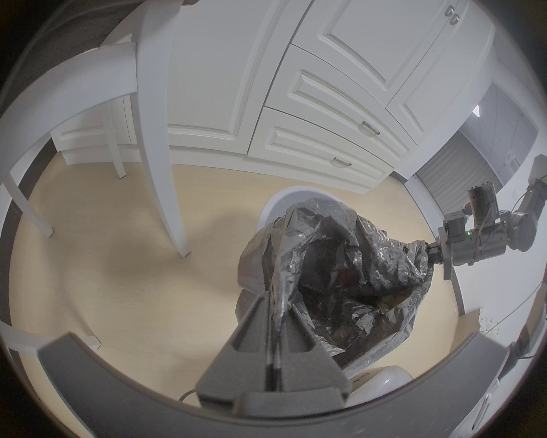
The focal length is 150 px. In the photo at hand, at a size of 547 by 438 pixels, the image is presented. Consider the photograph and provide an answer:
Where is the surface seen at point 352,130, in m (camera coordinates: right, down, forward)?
(0.289, -0.328, 0.451)

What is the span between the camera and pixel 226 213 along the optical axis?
443 mm

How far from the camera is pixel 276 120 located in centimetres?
39.7

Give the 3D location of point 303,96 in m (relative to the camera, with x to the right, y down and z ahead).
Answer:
(0.086, -0.350, 0.341)

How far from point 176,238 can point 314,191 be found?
26.7cm

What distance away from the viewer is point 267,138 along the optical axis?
0.449m

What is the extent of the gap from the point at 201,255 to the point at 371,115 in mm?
706

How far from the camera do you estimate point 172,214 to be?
193mm

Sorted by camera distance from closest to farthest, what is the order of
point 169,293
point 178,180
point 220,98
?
1. point 169,293
2. point 220,98
3. point 178,180

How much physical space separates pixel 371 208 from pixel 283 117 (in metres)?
0.779

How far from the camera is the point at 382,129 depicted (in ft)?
1.471

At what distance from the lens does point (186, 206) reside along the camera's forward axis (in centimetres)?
40.2

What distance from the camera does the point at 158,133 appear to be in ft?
0.333

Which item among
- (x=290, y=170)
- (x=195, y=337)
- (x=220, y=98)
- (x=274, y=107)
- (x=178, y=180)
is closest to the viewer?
(x=195, y=337)

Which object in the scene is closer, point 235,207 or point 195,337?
point 195,337

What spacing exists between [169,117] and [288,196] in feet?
1.361

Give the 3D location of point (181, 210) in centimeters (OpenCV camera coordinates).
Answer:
(-27.3, -2.9, 39.2)

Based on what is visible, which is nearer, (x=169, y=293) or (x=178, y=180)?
(x=169, y=293)

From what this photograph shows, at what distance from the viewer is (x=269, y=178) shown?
60.1 centimetres

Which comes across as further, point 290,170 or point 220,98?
point 290,170

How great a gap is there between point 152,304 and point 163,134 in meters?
0.338

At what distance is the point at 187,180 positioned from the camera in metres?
0.449
